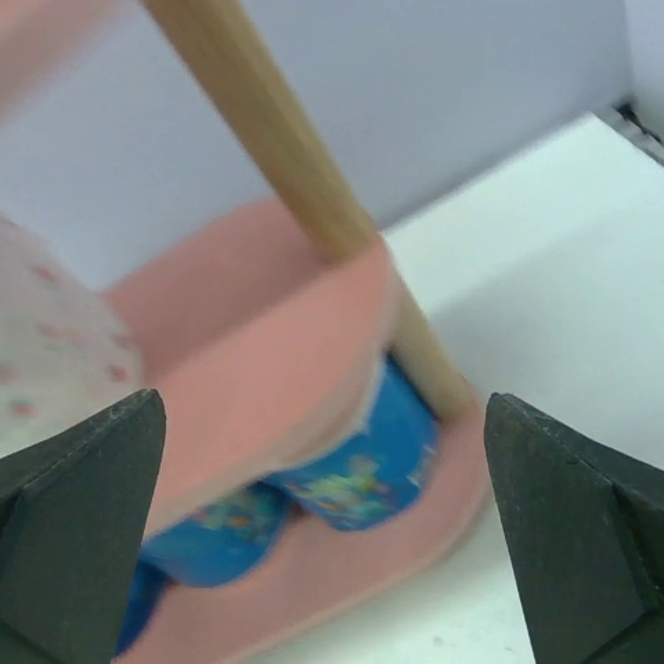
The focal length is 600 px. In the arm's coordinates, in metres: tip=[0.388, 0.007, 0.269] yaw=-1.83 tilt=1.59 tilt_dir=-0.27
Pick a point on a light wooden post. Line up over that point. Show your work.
Light wooden post: pixel (293, 165)
Spot straight below the gripper: (549, 649)
Error right in the picture ≈ -0.022 m
Error up in the picture ≈ 0.134 m
Picture right, in the arm's axes = (cos(yaw), sin(yaw)) = (cos(-1.83), sin(-1.83)) = (-0.256, -0.967)
Picture up, in the arm's axes = (-sin(yaw), cos(yaw)) = (0.967, -0.256)
Move = error right * picture right + error up * picture up = -0.022 * (-0.256, -0.967) + 0.134 * (0.967, -0.256) = (0.135, -0.013) m
Target = tip + move = (0.388, 0.007) + (0.135, -0.013) = (0.523, -0.006) m
Length of the move = sqrt(0.135^2 + (-0.013)^2) = 0.136 m
Already lined up (within 0.02 m)? 0.136 >= 0.02, so no
